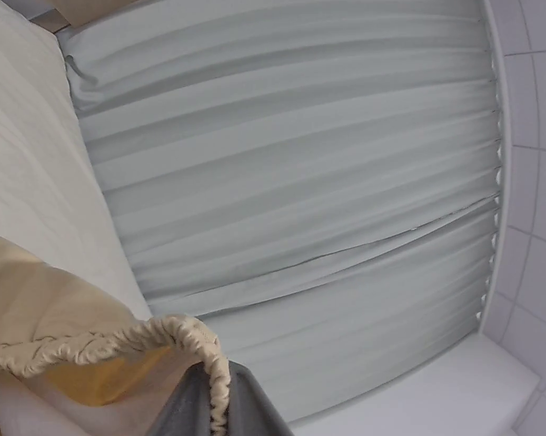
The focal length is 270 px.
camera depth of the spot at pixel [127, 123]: 1.03 m
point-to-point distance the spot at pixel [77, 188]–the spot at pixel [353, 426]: 2.32 m
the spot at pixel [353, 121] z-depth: 1.32 m
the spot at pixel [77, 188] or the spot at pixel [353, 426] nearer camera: the spot at pixel [77, 188]
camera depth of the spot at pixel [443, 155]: 1.56 m
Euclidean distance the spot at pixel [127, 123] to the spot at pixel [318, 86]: 0.88 m
